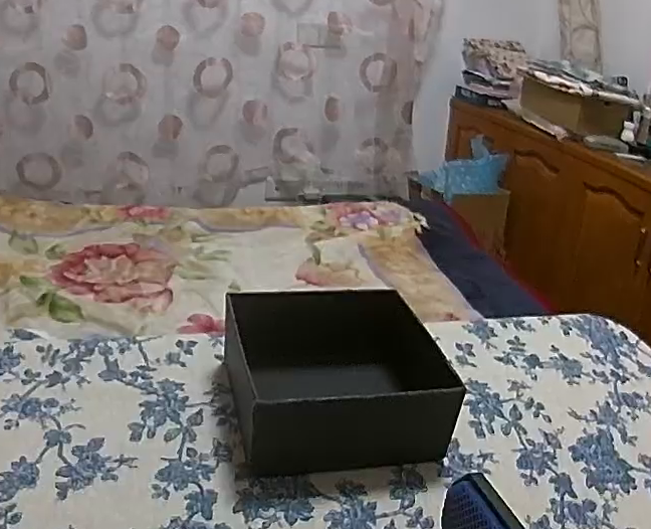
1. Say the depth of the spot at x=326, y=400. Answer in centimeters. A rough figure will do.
33 centimeters
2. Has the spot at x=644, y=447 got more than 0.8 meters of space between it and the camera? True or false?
false
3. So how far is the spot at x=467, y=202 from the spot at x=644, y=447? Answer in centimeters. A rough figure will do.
172 centimeters
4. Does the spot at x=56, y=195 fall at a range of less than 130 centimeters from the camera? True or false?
false
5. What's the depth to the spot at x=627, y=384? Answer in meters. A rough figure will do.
0.49 meters
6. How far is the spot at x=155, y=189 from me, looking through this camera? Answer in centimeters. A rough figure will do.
221 centimeters
